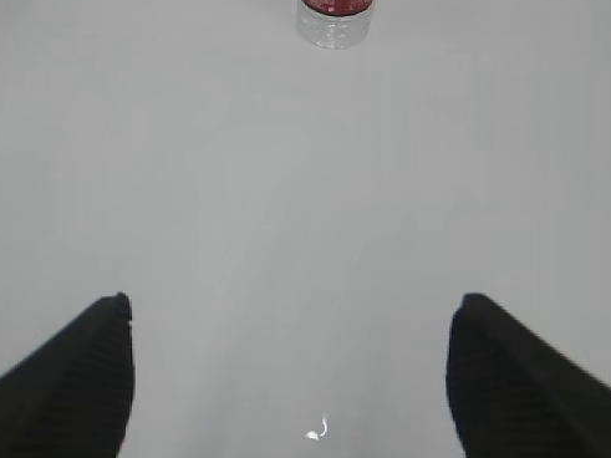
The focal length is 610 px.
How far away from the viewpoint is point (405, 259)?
397 mm

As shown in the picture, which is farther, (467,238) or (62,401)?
(467,238)

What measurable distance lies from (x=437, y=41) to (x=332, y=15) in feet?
0.331

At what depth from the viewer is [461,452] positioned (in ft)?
1.086

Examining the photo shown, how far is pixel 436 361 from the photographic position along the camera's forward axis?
0.360 metres

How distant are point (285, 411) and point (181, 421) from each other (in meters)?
0.055

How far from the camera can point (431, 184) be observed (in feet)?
1.422

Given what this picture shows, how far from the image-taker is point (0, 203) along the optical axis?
397mm

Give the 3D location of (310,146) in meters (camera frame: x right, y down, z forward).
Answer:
(0.004, -0.061, 0.446)

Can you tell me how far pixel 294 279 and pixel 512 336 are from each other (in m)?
0.283

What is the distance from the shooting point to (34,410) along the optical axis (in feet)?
0.274

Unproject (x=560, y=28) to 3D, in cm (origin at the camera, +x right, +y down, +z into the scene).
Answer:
(23.0, -18.2, 55.0)

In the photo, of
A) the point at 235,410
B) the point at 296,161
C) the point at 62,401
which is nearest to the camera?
the point at 62,401

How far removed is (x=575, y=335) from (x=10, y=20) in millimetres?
488

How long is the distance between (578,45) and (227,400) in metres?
0.428

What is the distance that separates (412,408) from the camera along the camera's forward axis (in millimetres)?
344

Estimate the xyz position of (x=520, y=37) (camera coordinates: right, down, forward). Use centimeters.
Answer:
(19.1, -16.9, 53.7)

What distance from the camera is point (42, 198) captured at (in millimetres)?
401

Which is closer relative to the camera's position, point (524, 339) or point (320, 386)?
point (524, 339)

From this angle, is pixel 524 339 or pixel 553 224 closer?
pixel 524 339

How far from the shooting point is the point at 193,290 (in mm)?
372

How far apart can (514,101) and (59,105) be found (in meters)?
0.354

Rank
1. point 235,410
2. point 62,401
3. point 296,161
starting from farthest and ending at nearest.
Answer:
1. point 296,161
2. point 235,410
3. point 62,401
